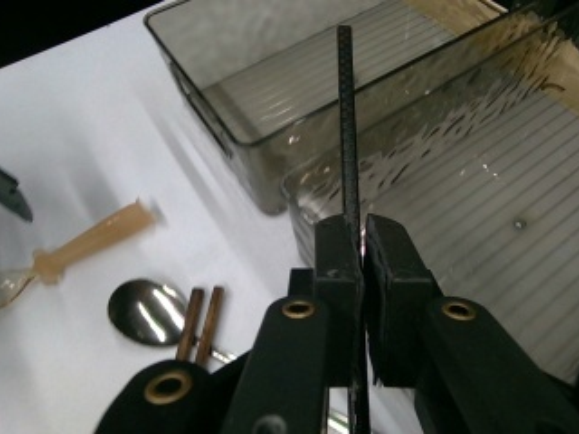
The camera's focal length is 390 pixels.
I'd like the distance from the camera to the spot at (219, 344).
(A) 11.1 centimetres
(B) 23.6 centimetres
(B) 23.6 centimetres
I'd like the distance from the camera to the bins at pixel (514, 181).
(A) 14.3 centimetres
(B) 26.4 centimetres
(B) 26.4 centimetres
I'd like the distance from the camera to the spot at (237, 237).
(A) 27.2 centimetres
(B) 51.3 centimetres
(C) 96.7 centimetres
(A) 27.2 centimetres
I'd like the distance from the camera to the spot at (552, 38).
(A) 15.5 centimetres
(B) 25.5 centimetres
(B) 25.5 centimetres
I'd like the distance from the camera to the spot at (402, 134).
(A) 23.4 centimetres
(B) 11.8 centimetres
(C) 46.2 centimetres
(A) 23.4 centimetres
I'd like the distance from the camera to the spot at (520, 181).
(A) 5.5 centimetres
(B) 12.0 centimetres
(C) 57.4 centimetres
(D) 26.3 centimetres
(D) 26.3 centimetres
